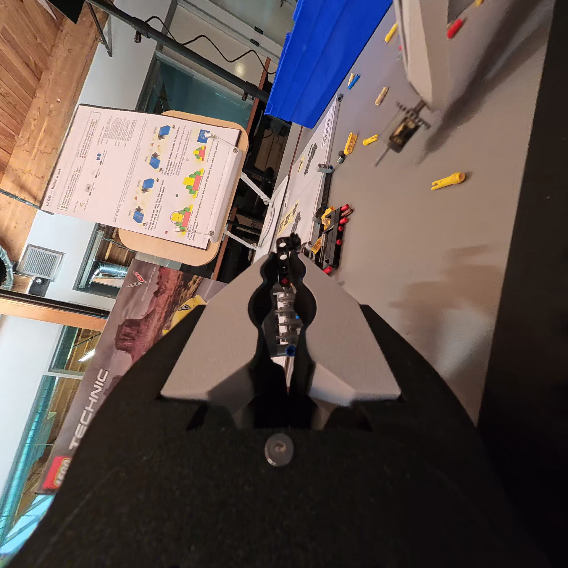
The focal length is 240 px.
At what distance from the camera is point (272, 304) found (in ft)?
0.503

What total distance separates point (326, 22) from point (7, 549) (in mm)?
6242

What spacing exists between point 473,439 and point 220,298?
8.8cm

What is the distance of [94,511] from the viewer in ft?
0.137

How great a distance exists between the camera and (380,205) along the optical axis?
0.205 m

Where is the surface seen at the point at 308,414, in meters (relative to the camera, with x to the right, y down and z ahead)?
(0.010, 0.053, 0.096)

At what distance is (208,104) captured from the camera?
13.390 ft

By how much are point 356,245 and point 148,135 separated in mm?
599

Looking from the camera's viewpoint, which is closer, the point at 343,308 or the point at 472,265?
the point at 343,308

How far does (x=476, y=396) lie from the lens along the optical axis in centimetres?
10.3

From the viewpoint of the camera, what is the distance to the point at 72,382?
12.747ft

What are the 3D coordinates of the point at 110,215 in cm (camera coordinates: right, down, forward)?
(-40.0, -15.7, 54.8)

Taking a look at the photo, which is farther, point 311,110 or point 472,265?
point 311,110

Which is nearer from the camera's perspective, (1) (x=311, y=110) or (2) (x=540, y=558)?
(2) (x=540, y=558)

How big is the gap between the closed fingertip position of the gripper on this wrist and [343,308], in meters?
0.068

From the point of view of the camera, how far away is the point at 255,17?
4015 millimetres

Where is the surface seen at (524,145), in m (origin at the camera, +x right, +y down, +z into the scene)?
(0.113, -0.065, 0.112)

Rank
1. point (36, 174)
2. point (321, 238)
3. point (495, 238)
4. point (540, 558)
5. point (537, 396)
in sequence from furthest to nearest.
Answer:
point (36, 174), point (321, 238), point (495, 238), point (537, 396), point (540, 558)

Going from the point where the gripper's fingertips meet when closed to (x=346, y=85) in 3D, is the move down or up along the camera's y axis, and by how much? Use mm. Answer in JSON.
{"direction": "up", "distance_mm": 296}

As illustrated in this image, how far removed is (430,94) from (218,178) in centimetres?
47.0

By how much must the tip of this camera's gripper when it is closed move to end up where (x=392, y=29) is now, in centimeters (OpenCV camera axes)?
(12.1, -27.0, 11.3)

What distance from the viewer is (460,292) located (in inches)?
4.76

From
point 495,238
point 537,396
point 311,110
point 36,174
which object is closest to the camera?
point 537,396

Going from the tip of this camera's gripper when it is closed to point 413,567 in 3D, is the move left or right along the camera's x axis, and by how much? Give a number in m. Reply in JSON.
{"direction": "right", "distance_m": 0.020}

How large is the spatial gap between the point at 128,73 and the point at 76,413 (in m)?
4.878

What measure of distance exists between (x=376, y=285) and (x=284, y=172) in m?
0.580

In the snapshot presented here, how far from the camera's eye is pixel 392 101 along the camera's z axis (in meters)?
0.233
